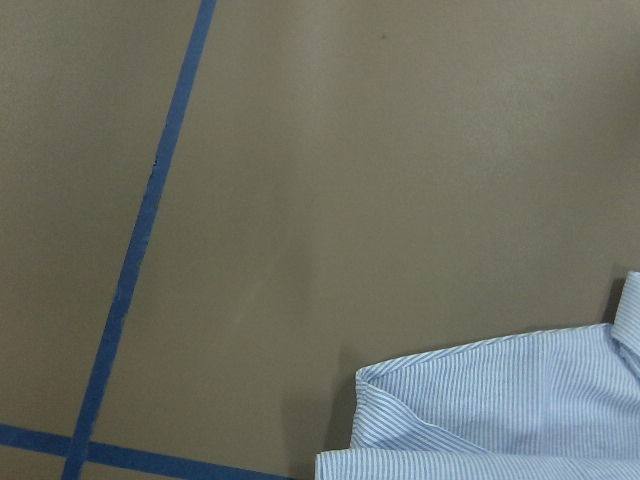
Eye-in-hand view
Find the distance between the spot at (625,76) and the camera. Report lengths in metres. About 0.33 m
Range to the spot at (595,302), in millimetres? About 283 mm
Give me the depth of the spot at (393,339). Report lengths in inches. About 11 in
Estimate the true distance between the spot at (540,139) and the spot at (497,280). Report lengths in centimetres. About 10 cm
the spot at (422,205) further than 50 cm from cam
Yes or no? No
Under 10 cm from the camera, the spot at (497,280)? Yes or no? No
